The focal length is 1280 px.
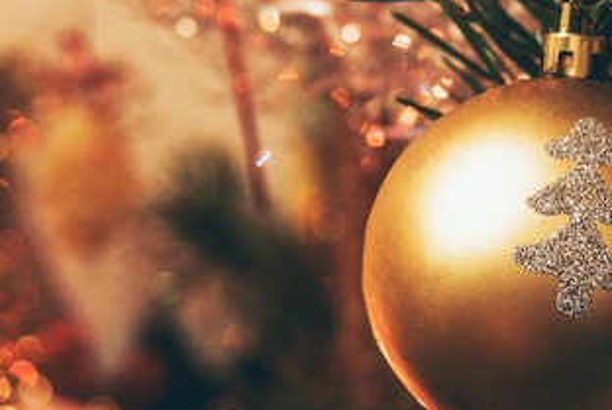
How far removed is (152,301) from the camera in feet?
3.99

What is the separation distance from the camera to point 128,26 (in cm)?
129

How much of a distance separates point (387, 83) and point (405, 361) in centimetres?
25

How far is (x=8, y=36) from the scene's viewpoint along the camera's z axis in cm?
123

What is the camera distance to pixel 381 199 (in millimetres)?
283

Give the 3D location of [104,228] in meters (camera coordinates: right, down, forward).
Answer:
(-0.17, 0.02, 1.10)

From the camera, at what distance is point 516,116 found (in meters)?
0.27

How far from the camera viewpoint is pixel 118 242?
1193mm

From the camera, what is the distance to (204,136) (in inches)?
48.7

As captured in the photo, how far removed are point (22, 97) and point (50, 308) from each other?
21 cm

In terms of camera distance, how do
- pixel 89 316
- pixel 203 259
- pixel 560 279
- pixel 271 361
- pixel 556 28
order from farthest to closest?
pixel 89 316, pixel 203 259, pixel 271 361, pixel 556 28, pixel 560 279

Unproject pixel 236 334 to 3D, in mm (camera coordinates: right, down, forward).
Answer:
(-58, 107, 1054)

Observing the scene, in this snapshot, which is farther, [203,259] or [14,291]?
[203,259]

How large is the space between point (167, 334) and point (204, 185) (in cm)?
18

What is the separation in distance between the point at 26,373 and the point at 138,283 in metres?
0.62

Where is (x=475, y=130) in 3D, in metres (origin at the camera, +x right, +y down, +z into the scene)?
(0.04, -0.02, 0.27)

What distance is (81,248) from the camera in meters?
1.10

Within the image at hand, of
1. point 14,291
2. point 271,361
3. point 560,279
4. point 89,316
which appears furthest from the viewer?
point 89,316

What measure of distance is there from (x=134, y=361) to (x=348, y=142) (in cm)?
54

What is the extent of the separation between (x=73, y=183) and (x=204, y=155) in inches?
4.5

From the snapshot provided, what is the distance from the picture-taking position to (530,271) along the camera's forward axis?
0.84ft

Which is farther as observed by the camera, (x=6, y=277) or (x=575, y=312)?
(x=6, y=277)
